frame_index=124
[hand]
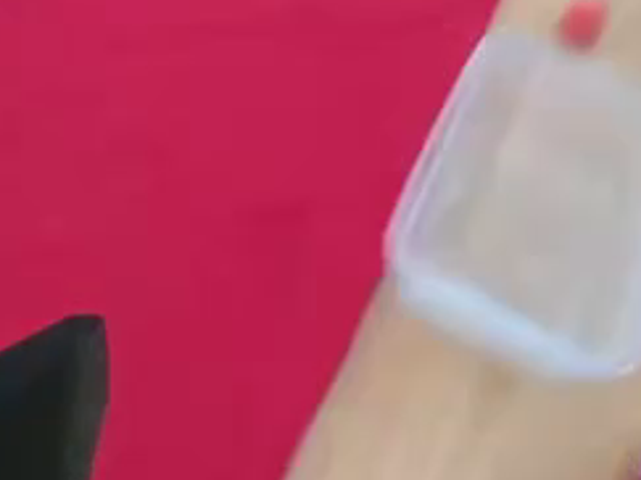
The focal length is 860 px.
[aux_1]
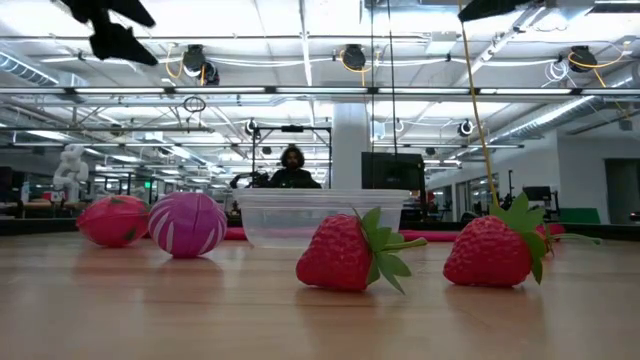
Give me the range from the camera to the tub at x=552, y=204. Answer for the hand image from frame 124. 0.458 metres
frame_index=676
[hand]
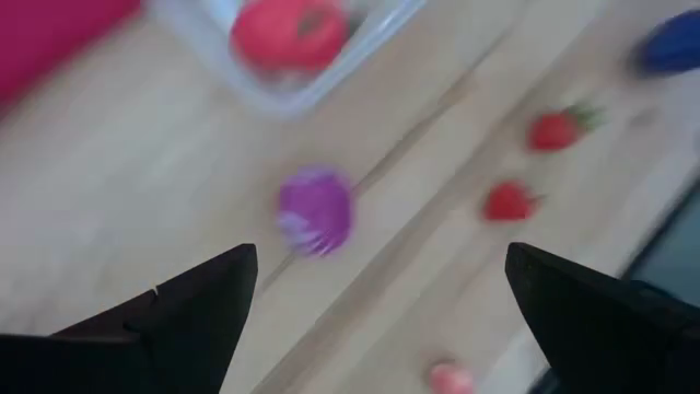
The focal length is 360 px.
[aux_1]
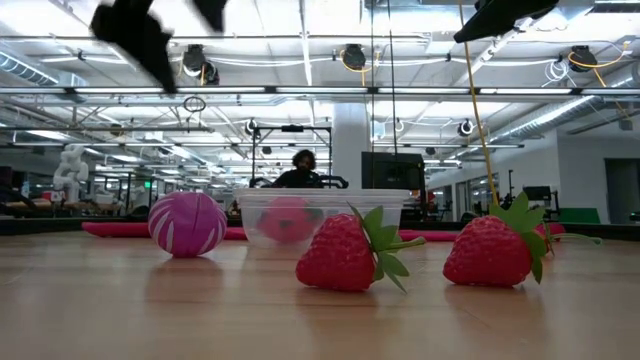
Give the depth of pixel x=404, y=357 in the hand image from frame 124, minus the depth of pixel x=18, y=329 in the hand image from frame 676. 0.191 metres
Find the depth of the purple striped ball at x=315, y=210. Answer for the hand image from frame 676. 0.198 metres
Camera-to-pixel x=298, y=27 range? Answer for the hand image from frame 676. 0.189 metres
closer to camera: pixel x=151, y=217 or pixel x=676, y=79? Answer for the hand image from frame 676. pixel x=151, y=217
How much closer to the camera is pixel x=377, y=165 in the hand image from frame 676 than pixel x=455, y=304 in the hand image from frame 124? 0.157 metres
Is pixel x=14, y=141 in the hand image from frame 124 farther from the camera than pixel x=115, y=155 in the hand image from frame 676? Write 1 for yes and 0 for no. 1
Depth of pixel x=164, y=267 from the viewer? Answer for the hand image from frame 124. 0.384 metres
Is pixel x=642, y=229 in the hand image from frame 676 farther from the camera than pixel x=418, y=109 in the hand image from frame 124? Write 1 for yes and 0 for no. 0
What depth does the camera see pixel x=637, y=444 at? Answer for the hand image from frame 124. 0.394 metres
